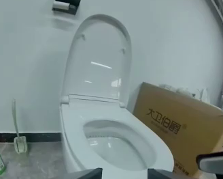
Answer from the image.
**Question:** Estimate the distance between the camera and the seat @ (139, 140). Use millimeters.
**Answer:** 374

**Question:** Check: the point at (30, 122) nearer than 300 millimeters to camera?
**Answer:** no

**Question:** Where along the depth axis is the point at (161, 46), counting from the camera? Use millimeters.
**Answer:** 1036

**Question:** What's the depth to the point at (103, 115)? Use millimeters.
**Answer:** 481

**Question:** Please determine whether the point at (151, 103) is closer to the camera than the point at (126, 178).
**Answer:** no

**Question:** Of the point at (67, 89) and the point at (140, 102), which is a longer way from the camera?
**Answer:** point at (140, 102)

**Question:** What is the direct line distance between the point at (126, 178) and the seat @ (139, 140)? Use millimeters.
**Answer:** 242

